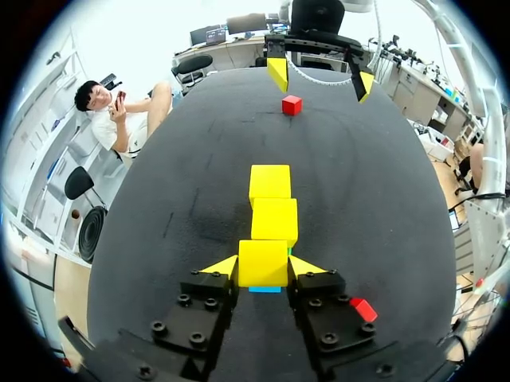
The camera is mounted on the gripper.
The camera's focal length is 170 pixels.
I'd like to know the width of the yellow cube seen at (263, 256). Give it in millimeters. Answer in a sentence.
From the image, the width of the yellow cube seen at (263, 256) is estimated at 30 mm.
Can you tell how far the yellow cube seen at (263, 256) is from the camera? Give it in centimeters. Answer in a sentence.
The yellow cube seen at (263, 256) sits 9.7 cm from the camera.
